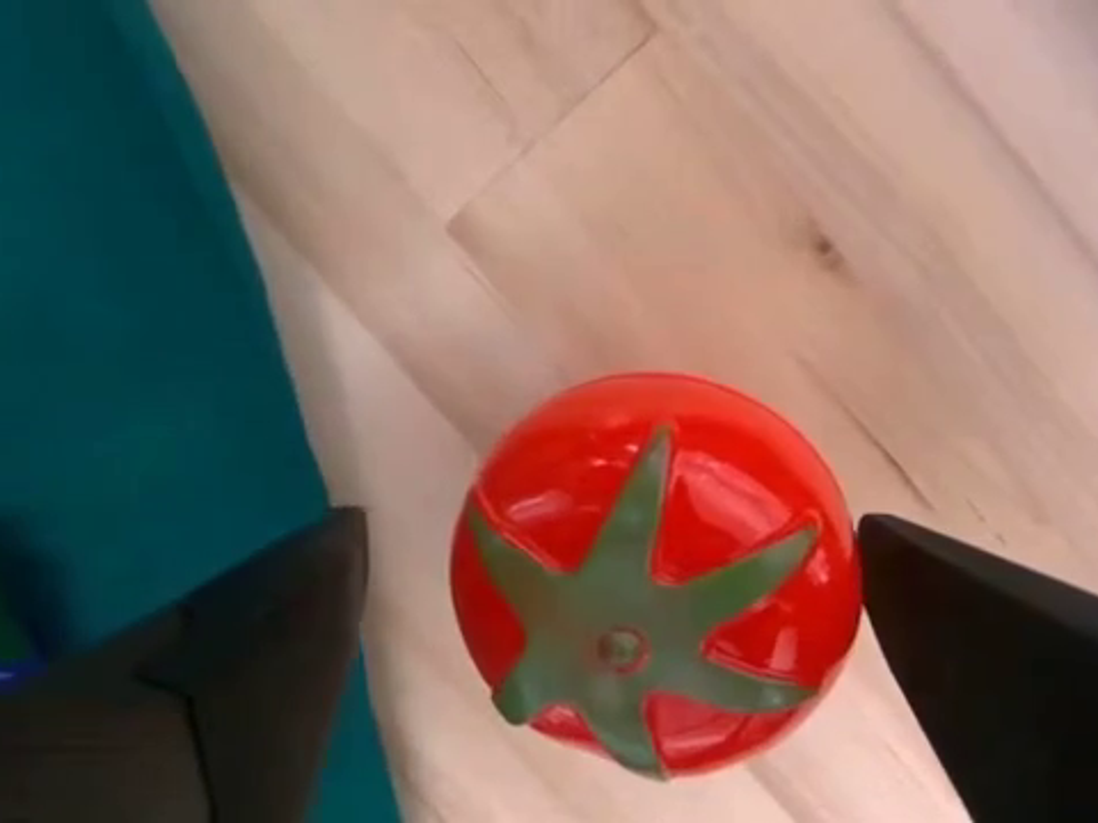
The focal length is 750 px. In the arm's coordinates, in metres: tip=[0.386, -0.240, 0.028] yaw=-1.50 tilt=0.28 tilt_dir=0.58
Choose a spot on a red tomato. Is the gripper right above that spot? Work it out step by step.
Red tomato: pixel (657, 590)
Going straight down, the gripper lands at: (607, 546)
Gap right in the picture ≈ 0.006 m
Gap up in the picture ≈ 0.001 m
Picture right, in the arm's axes = (cos(yaw), sin(yaw)) = (cos(-1.50), sin(-1.50)) = (0.071, -0.997)
Picture up, in the arm's axes = (-sin(yaw), cos(yaw)) = (0.997, 0.071)
Move = gap right × picture right + gap up × picture up = 0.006 × (0.071, -0.997) + 0.001 × (0.997, 0.071) = (0.001, -0.006) m
Goal = tip + move = (0.386, -0.240) + (0.001, -0.006) = (0.387, -0.246) m
Distance to move = √(0.001² + (-0.006)²) = 0.006 m
Lined up (within 0.02 m)? 0.006 < 0.02, so yes
